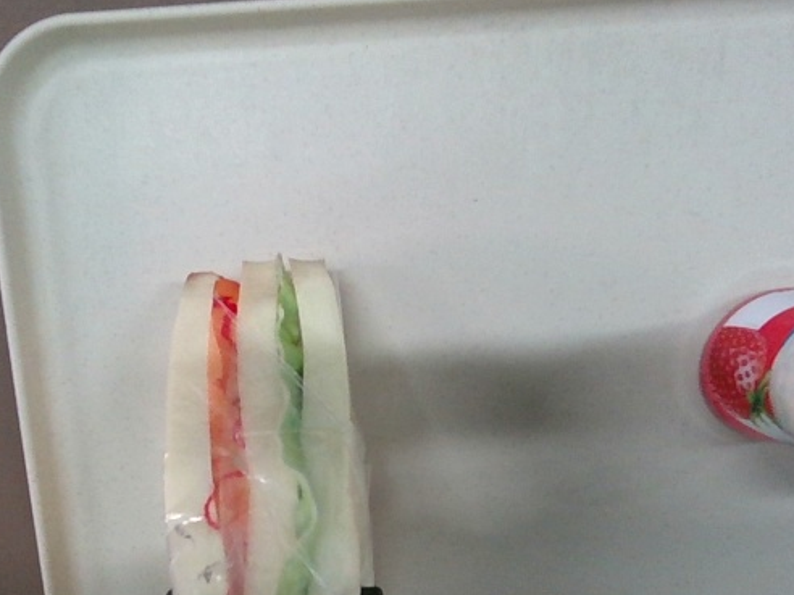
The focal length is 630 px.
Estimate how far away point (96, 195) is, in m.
0.208
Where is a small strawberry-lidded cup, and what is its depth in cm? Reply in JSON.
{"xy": [764, 363], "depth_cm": 17.6}
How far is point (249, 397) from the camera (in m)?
0.163
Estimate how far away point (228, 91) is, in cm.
19.9
